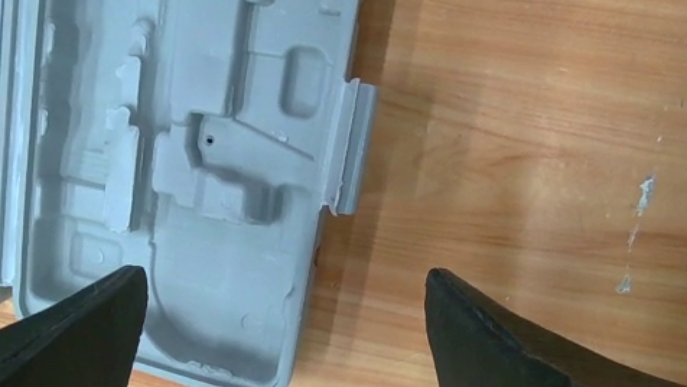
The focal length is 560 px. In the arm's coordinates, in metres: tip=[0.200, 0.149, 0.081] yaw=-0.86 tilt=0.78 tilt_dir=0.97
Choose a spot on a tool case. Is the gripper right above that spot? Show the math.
Tool case: at (182, 119)
Going straight down, the gripper lands at: (330, 243)
Offset right in the picture ≈ -0.053 m
Offset up in the picture ≈ 0.046 m
Picture right, in the arm's axes = (cos(yaw), sin(yaw)) = (cos(-0.86), sin(-0.86)) = (0.652, -0.758)
Picture up, in the arm's axes = (-sin(yaw), cos(yaw)) = (0.758, 0.652)
Move = offset right * picture right + offset up * picture up = -0.053 * (0.652, -0.758) + 0.046 * (0.758, 0.652) = (0.000, 0.070) m
New position = tip + move = (0.200, 0.149) + (0.000, 0.070) = (0.200, 0.219) m
Length of the move = sqrt(0.000^2 + 0.070^2) = 0.070 m
Lined up (within 0.02 m)? 0.070 >= 0.02, so no
